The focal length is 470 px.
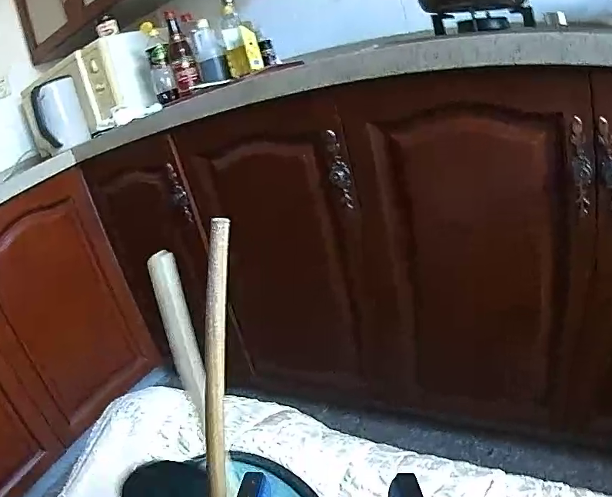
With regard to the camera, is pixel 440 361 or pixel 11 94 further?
pixel 11 94

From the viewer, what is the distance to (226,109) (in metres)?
0.859

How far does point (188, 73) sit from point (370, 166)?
0.708 meters

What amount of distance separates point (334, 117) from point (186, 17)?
792 millimetres

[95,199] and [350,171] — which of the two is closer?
[350,171]

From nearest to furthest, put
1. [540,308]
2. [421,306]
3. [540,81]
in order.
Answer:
[540,81] < [540,308] < [421,306]

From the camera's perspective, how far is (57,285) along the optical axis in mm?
1124

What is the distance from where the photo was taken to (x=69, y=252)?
1156 mm

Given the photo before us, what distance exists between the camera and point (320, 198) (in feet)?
2.827

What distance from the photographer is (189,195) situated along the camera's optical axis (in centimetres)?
102.4

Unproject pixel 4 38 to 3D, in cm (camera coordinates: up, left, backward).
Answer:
(87.9, 110.6, -141.5)

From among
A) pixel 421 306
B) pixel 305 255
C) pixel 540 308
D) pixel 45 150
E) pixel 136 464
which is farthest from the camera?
pixel 45 150

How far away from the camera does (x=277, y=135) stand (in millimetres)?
845

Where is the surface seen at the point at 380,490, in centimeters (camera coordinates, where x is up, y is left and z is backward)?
(-13.1, -4.1, -23.3)

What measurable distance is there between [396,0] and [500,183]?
731 millimetres

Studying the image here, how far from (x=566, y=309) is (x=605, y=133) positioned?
0.986ft

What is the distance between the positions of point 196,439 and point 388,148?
1.877ft

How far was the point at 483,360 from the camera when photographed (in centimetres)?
82.5

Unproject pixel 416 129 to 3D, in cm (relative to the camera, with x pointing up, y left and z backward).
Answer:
(19.1, -16.6, -71.3)

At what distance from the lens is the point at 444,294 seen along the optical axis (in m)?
0.812

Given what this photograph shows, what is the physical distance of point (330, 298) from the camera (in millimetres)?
956

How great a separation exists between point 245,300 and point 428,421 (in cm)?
50.1

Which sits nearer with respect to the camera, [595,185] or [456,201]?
[595,185]
